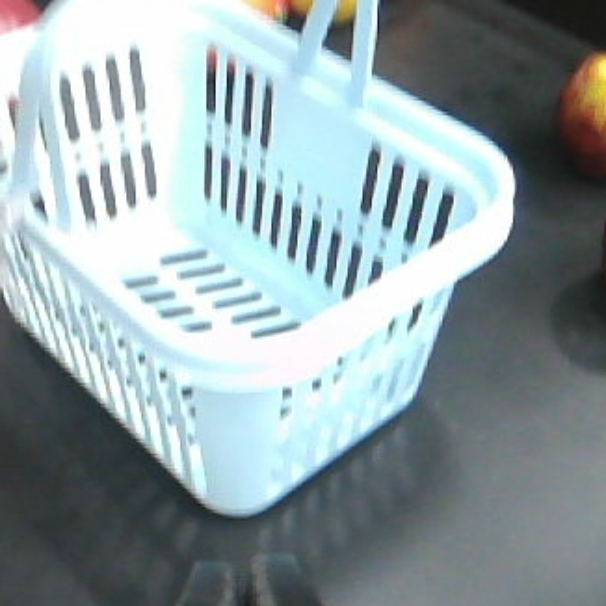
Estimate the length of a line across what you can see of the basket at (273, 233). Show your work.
Physical span ≈ 27.8 cm
Edges: (0, 38), (432, 347)
Apparent span = √((432 − 0)² + (347 − 38)²) = 531 px
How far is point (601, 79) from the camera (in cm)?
61.6
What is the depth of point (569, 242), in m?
0.619
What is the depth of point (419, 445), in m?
0.505
